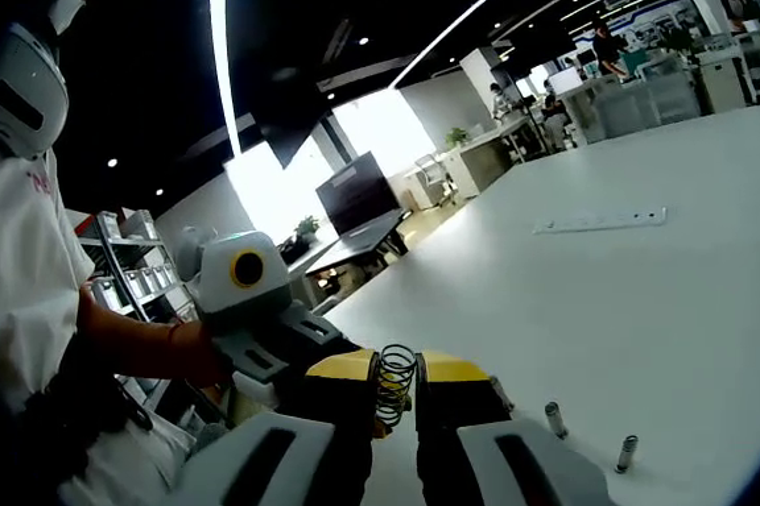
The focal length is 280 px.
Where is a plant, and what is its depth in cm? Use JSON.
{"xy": [457, 136], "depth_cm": 443.0}
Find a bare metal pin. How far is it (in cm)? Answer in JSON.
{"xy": [553, 413], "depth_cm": 15.4}
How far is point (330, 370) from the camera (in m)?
0.086
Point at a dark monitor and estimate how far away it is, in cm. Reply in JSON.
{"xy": [356, 195], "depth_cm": 104.1}
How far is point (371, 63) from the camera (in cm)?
402.6
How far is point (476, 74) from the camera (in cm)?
520.2
